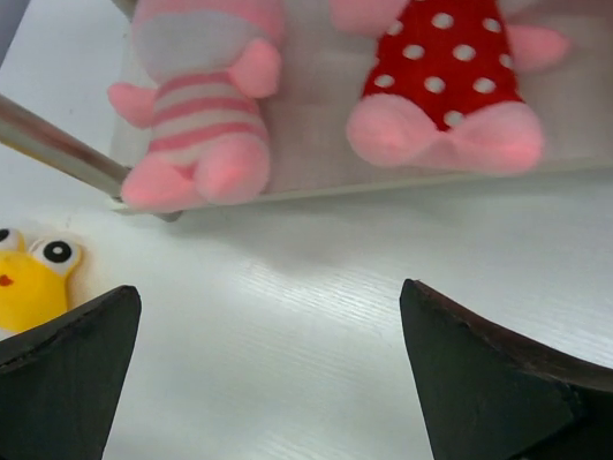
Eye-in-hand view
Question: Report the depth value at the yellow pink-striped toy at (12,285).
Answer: Approximately 36.4 cm.

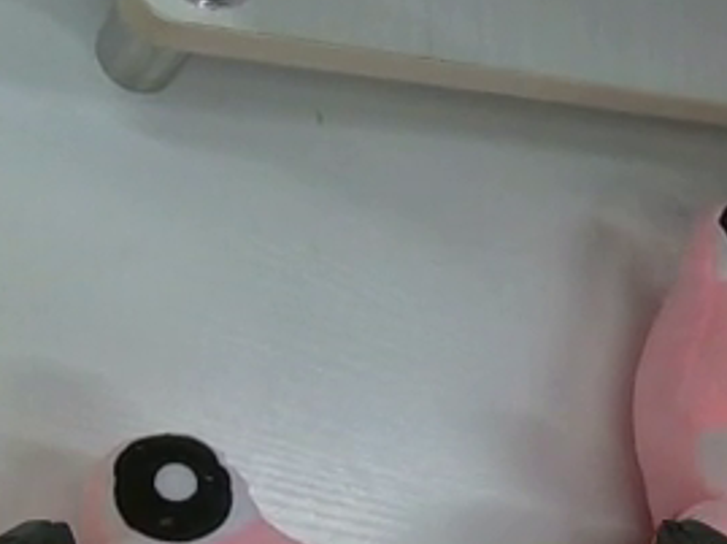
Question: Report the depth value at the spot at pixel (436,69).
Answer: Approximately 30.6 cm.

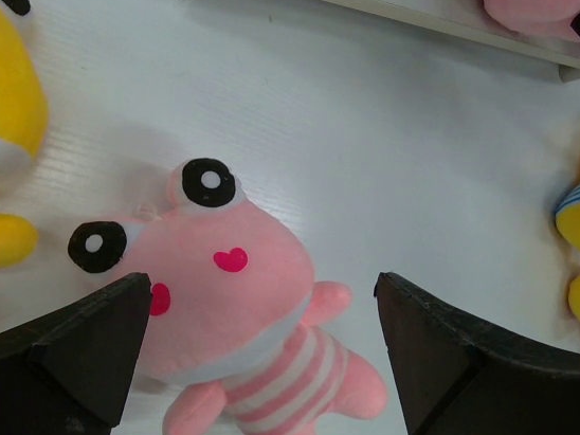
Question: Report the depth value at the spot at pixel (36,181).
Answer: Approximately 22.2 cm.

